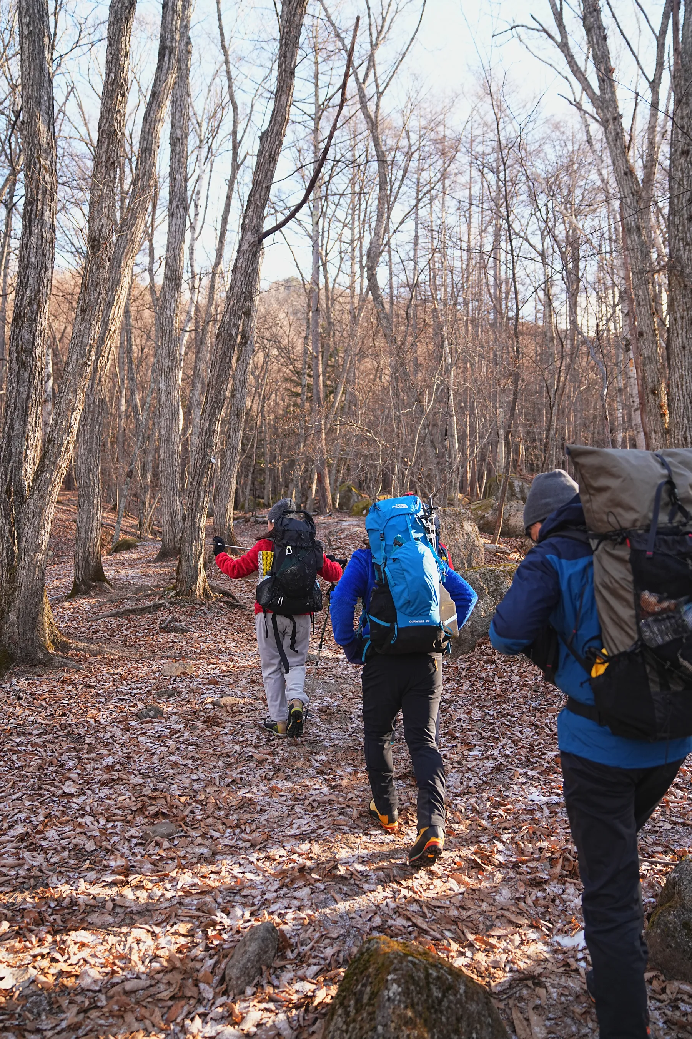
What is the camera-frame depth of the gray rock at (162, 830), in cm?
399.8
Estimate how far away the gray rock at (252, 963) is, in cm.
283.8
